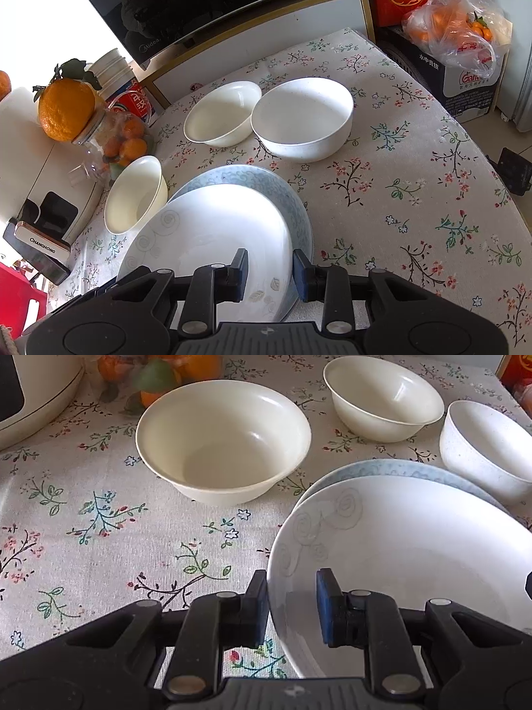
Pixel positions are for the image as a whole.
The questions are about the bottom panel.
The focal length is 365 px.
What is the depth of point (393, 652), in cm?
7.0
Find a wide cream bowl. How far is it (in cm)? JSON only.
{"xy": [223, 440], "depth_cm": 28.5}
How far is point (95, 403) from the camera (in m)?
0.301
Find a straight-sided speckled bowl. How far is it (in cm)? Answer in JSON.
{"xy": [492, 449], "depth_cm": 33.5}
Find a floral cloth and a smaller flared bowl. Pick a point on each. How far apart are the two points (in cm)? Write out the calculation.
Floral cloth: pixel (52, 513), depth ≈ 21.6 cm
Smaller flared bowl: pixel (382, 398), depth ≈ 35.6 cm
Gap in the image plane ≈ 28.4 cm
Depth gap = 35.6 - 21.6 = 14.0 cm
Distance = √(gap in the image plane² + depth gap²) = √(28.4² + 14.0²) = 31.7 cm
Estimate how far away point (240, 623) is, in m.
0.098
